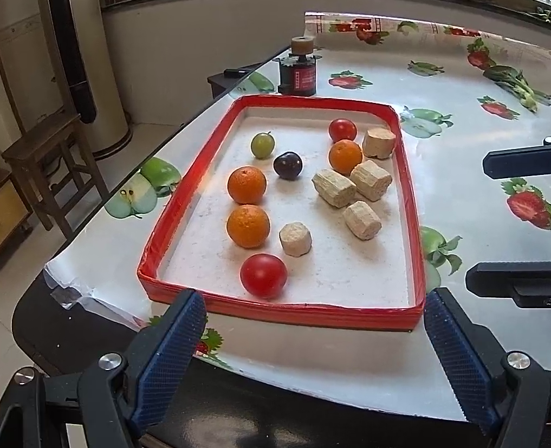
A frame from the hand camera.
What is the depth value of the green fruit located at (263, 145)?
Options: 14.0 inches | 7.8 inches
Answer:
14.0 inches
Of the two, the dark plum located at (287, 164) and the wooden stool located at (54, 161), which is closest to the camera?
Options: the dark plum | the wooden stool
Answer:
the dark plum
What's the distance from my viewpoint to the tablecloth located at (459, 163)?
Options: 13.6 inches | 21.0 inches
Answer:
13.6 inches
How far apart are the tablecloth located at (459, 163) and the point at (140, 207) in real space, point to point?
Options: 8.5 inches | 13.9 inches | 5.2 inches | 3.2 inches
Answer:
13.9 inches
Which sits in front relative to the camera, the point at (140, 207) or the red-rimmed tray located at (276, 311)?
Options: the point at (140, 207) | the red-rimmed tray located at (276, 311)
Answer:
the red-rimmed tray located at (276, 311)
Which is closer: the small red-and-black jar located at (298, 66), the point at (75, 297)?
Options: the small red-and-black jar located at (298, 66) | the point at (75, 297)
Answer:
the point at (75, 297)
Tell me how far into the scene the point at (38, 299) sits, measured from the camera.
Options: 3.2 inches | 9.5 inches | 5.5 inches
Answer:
9.5 inches
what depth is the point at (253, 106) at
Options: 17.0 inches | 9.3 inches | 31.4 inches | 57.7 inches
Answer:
17.0 inches
